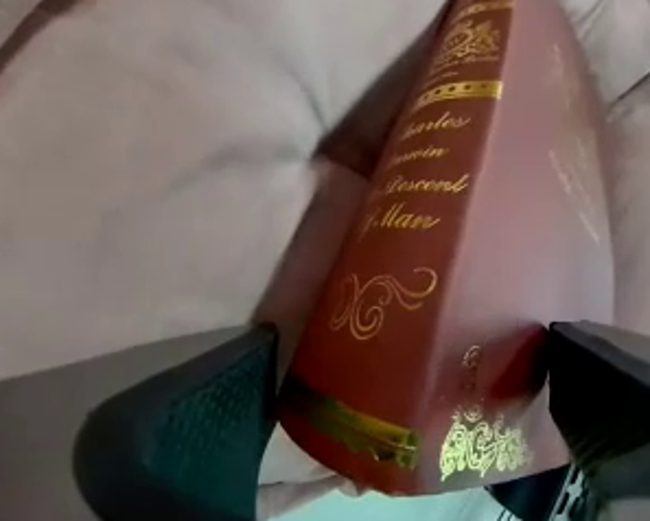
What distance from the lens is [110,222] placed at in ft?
0.234

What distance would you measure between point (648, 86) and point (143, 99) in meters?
0.405

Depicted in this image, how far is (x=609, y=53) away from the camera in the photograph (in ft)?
0.589

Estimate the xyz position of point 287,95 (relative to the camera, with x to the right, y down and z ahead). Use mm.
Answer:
(-13, -49, 95)

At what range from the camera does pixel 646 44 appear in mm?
164

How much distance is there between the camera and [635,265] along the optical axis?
0.196 m

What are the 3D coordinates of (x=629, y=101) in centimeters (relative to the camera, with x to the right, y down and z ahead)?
(30.3, -14.5, 21.5)

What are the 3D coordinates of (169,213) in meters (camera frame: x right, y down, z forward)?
(-0.038, -0.010, 0.082)

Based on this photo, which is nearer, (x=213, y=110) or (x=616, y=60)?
(x=213, y=110)

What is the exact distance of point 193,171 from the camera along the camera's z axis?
0.272ft

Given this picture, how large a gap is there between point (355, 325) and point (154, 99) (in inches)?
3.03

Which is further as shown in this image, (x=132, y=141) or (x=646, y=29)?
(x=646, y=29)

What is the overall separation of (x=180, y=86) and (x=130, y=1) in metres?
0.024

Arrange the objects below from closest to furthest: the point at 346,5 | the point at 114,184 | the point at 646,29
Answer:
1. the point at 114,184
2. the point at 346,5
3. the point at 646,29

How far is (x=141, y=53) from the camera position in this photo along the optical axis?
65 millimetres

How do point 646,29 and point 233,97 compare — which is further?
point 646,29

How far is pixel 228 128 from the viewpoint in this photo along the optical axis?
85mm

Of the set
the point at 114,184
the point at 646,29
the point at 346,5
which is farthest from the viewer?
the point at 646,29

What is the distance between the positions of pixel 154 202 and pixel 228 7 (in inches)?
2.10

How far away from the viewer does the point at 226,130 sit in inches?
3.35

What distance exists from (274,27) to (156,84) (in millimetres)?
39

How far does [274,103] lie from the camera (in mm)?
92

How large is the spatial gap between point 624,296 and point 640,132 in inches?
6.48
